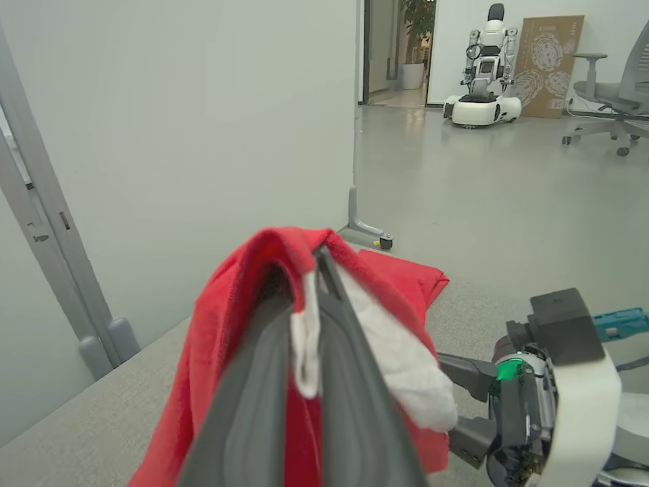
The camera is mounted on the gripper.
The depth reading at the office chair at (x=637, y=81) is 2.054m.
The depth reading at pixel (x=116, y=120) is 0.545m.
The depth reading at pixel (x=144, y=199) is 0.633m.
